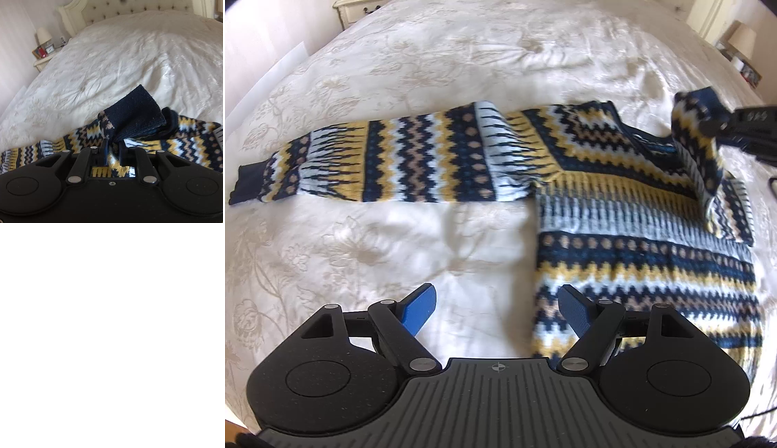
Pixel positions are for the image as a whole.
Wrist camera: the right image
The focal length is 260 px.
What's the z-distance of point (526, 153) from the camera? 28 centimetres from the camera.
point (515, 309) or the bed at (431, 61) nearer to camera Closer: point (515, 309)
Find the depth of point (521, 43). 40 centimetres or so.
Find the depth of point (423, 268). 23 centimetres from the camera.
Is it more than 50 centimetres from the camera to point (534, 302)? No.
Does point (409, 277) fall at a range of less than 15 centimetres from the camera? No.
